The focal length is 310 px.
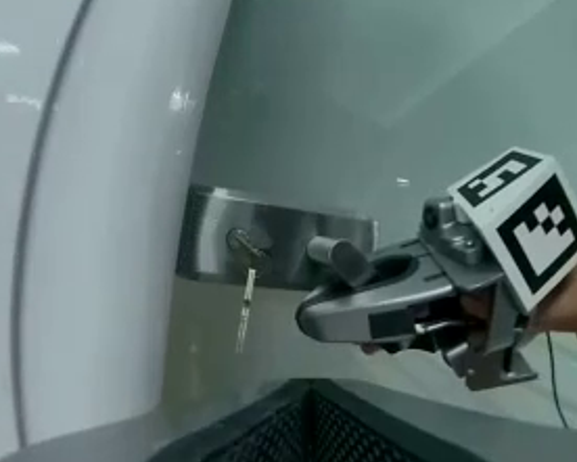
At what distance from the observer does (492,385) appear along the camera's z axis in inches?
7.57

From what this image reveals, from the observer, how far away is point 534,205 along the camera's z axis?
144mm

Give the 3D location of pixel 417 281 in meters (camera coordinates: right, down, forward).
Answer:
(0.081, 0.032, 0.188)

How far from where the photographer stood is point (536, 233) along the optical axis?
146 mm

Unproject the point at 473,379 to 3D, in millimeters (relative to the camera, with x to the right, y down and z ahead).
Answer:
(129, 106, 191)

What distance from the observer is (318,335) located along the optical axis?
20.3 cm

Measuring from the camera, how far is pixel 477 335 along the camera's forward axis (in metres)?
0.181

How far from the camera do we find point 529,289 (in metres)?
0.148

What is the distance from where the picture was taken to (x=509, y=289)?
0.154 m

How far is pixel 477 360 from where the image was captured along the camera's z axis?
0.188 metres

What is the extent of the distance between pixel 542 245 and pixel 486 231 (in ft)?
0.126

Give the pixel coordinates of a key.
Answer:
(245, 306)

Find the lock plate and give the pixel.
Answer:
[258, 235]
